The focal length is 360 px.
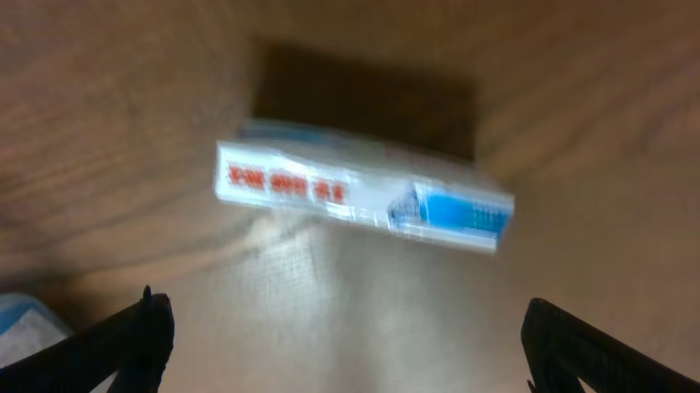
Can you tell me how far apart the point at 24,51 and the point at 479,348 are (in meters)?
0.314

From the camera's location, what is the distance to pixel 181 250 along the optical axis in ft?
0.693

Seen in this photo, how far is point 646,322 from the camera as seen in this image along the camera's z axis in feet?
0.799

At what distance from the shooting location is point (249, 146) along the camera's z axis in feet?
0.455

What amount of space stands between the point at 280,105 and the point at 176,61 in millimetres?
52

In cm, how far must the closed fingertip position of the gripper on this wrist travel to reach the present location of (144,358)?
4.9

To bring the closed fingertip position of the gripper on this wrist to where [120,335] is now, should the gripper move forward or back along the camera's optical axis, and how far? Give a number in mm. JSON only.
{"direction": "back", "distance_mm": 21}

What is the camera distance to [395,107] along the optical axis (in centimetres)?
18.0

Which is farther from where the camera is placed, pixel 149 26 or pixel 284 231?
pixel 284 231

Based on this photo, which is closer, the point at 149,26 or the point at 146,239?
the point at 149,26

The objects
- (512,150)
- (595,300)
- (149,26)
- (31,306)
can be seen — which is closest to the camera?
(149,26)

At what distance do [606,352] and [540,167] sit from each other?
0.148 metres

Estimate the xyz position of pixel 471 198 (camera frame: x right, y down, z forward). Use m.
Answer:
(0.052, 0.001, 0.147)

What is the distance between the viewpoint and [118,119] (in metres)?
0.178

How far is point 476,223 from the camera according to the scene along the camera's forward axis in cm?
15.2

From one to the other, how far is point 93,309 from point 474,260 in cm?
24.5

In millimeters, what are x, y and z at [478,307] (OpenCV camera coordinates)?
(87, 75, 235)

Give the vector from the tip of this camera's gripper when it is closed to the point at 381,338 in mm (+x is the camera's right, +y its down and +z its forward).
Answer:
(24, 65, 149)

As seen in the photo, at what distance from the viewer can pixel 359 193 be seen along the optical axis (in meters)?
0.146

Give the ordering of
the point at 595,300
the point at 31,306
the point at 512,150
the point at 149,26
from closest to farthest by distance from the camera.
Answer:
the point at 149,26 → the point at 512,150 → the point at 31,306 → the point at 595,300

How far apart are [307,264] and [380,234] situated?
4.8cm

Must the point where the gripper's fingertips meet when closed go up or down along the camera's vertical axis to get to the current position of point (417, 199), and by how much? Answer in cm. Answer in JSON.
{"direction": "up", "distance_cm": 3.3}

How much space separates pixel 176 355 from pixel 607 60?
1.028 ft

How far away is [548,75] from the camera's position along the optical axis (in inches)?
6.88

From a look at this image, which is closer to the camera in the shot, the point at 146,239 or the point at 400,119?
the point at 400,119

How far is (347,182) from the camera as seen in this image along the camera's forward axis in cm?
14.3

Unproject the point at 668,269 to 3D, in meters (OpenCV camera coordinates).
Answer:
(0.206, 0.048, 0.225)
